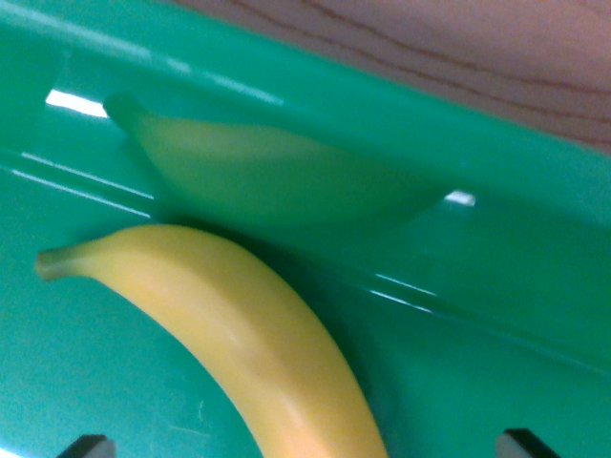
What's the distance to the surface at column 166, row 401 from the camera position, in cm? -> About 20.7 centimetres from the camera.
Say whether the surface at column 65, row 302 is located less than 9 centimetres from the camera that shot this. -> no
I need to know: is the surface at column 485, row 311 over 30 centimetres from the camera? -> no
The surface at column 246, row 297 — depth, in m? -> About 0.178 metres.
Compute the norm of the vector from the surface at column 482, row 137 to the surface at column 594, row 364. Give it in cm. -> approx 16.1 centimetres
